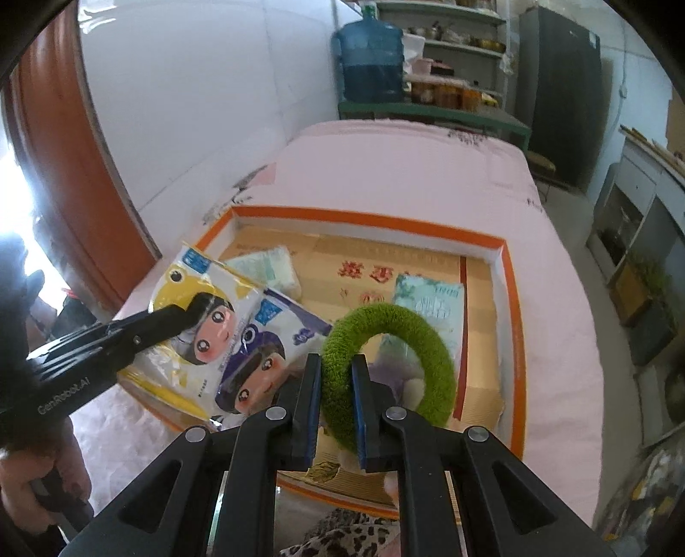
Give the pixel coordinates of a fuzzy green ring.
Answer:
[395,330]

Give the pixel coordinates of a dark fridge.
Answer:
[557,86]

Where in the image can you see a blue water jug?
[373, 60]

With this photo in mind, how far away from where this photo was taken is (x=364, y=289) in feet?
0.73

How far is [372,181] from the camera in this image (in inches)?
14.28

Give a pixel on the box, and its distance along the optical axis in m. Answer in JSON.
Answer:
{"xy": [510, 300], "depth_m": 0.180}

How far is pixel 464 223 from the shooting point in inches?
11.22

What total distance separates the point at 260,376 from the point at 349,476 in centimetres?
8.3

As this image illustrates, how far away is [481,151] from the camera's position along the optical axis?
0.43m

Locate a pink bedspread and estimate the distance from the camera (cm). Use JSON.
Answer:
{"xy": [385, 163], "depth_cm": 40.3}

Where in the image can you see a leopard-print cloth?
(343, 531)

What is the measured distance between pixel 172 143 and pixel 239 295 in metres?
0.29

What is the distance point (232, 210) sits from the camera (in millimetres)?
283

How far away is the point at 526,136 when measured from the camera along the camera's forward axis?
0.73m

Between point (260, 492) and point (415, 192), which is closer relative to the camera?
point (260, 492)

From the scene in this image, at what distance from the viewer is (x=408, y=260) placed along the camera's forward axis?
0.24 metres

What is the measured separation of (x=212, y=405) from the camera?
0.447 feet

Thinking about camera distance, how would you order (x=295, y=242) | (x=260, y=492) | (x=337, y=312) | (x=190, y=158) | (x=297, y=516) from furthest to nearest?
1. (x=190, y=158)
2. (x=295, y=242)
3. (x=337, y=312)
4. (x=297, y=516)
5. (x=260, y=492)

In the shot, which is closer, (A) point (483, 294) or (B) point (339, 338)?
(B) point (339, 338)

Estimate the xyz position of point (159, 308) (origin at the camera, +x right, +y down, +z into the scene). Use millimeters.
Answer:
(-120, 10, 149)

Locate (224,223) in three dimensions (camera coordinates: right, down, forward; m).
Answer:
(-0.129, -0.080, 0.276)

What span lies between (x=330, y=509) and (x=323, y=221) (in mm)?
248

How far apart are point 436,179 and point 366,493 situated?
400 millimetres
